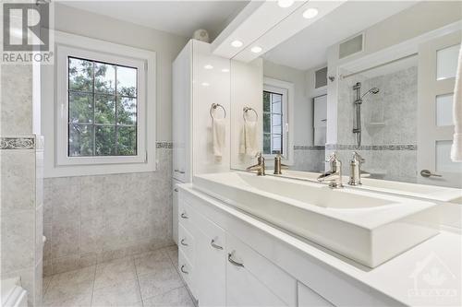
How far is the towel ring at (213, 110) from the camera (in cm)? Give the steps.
Edge pixels: (209, 111), (226, 111)
Actual size ≈ 15.2 cm
Apparent size = 226 − 209 = 17 px
Focal length ≈ 220 px
Distance from the camera = focal length × actual size ÷ apparent size = 220 × 15.2 ÷ 17 = 196.7 cm
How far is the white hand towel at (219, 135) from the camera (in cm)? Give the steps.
Edge pixels: (219, 118), (219, 157)
Actual size ≈ 34.7 cm
Apparent size = 157 − 118 = 39 px
Distance from the camera = focal length × actual size ÷ apparent size = 220 × 34.7 ÷ 39 = 195.7 cm
